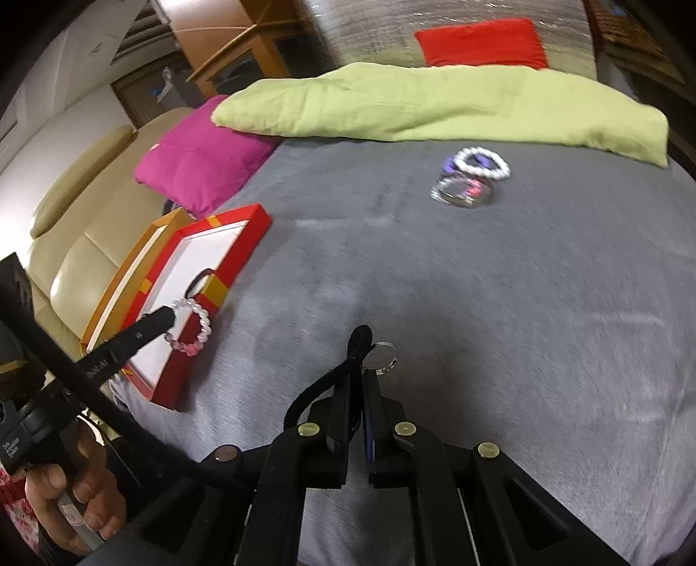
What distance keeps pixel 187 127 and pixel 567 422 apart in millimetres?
839

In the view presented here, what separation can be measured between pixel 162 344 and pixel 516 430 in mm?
378

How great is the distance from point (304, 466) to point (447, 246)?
19.6cm

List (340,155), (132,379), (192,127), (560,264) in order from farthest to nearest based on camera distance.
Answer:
1. (192,127)
2. (340,155)
3. (132,379)
4. (560,264)

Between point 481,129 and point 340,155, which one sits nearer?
point 481,129

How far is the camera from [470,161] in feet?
0.893

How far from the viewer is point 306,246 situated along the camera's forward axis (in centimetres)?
27.7

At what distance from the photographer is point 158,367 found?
26.2 cm

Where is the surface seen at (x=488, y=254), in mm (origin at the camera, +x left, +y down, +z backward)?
(-106, -41, -189)

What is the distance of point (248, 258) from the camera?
0.987 ft

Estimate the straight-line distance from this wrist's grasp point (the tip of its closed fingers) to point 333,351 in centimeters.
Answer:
6.2

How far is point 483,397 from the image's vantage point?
0.133 m

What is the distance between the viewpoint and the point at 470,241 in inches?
8.00

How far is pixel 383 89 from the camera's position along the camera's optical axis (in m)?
0.324

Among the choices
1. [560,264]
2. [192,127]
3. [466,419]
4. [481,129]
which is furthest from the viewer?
[192,127]

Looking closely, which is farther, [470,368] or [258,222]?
[258,222]

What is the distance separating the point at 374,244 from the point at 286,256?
0.320 ft

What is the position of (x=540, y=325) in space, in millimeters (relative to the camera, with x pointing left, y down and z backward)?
(-121, 12, -142)

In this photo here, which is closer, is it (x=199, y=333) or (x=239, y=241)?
(x=199, y=333)

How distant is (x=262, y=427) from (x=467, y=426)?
140 mm

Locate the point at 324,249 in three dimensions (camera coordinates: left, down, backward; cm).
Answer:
(2.9, -5.8, -26.4)

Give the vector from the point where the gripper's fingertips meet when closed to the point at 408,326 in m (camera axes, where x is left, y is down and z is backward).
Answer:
(-0.036, -0.023, -0.050)

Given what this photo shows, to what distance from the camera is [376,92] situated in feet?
1.075

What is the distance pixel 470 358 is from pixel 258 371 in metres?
0.159

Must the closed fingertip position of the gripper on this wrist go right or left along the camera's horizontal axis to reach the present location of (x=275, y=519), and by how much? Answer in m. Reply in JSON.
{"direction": "left", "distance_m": 0.017}

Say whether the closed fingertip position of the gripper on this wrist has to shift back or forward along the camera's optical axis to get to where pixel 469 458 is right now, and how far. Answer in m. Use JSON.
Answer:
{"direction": "back", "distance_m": 0.064}

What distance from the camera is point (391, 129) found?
0.359 metres
